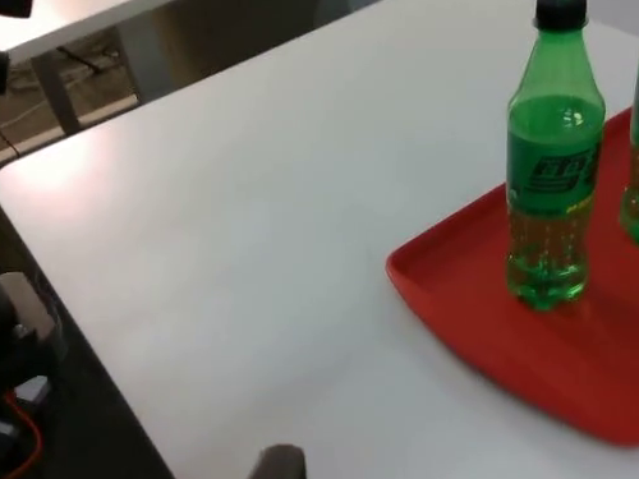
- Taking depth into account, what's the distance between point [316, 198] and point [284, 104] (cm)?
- Roughly 19.5 centimeters in a straight line.
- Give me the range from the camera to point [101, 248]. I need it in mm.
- It's 759 millimeters away.
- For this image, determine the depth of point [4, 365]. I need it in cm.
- Roughly 56.1 centimeters from the viewpoint.
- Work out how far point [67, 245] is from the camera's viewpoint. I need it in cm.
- Close to 77.2 centimeters.
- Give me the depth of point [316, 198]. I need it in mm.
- 768 millimeters, roughly.
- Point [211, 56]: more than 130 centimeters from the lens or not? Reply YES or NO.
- YES
